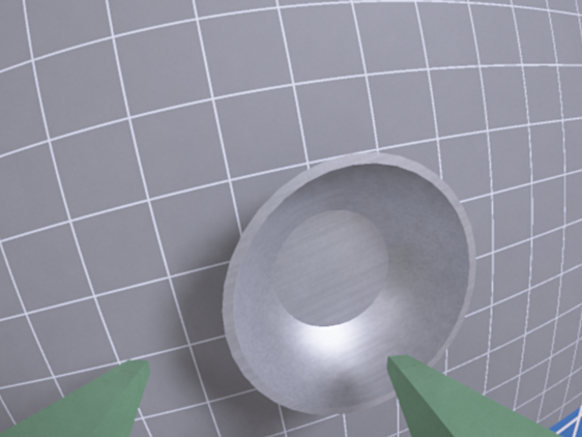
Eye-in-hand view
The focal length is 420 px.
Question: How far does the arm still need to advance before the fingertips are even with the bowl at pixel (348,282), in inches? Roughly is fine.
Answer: Roughly 1 inch.

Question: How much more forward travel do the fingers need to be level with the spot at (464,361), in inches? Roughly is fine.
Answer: Roughly 2 inches.

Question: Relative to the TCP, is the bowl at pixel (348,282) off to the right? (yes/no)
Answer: Yes.

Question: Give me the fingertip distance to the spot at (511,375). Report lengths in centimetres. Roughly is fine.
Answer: Roughly 15 centimetres.

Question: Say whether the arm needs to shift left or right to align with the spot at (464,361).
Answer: Right.

